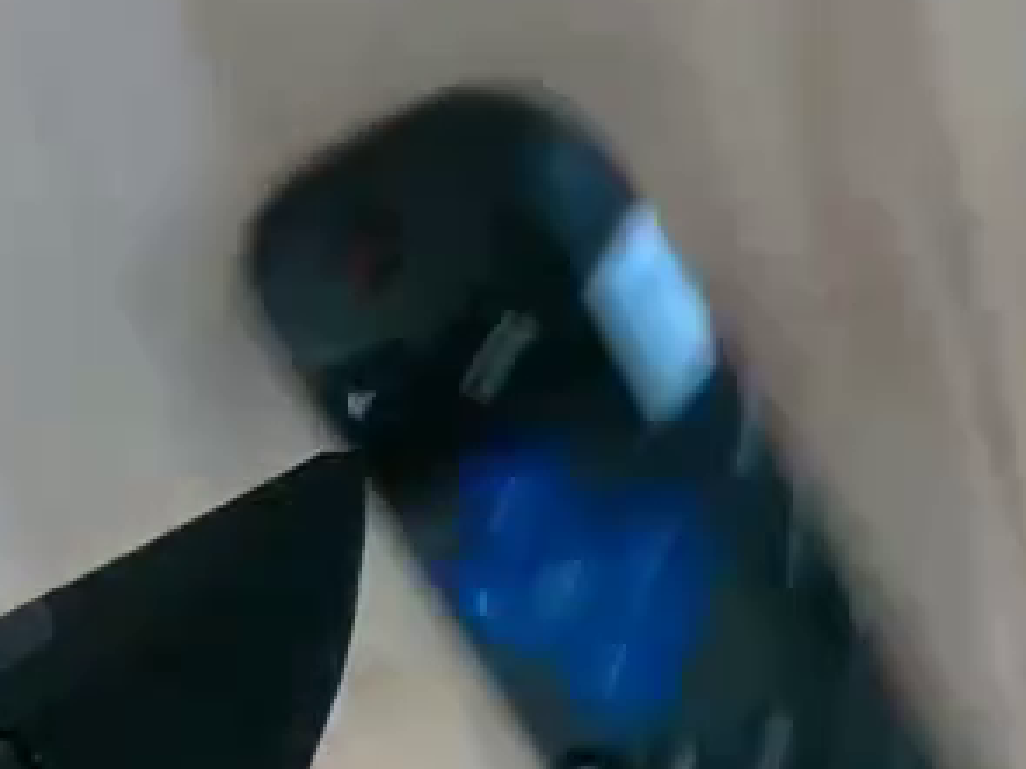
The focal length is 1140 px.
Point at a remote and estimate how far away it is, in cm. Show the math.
Position in the image: (579, 565)
Endpoints: (485, 669), (790, 475)
Span in the image = sqrt((790 - 485)**2 + (669 - 475)**2) = 361 px
Physical span ~ 3.6 cm
Depth = focal length * physical span / span in the image = 1140 * 3.6 / 361 = 11.4 cm
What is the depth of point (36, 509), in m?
0.129
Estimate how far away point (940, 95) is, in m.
0.113
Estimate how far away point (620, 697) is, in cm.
11.2
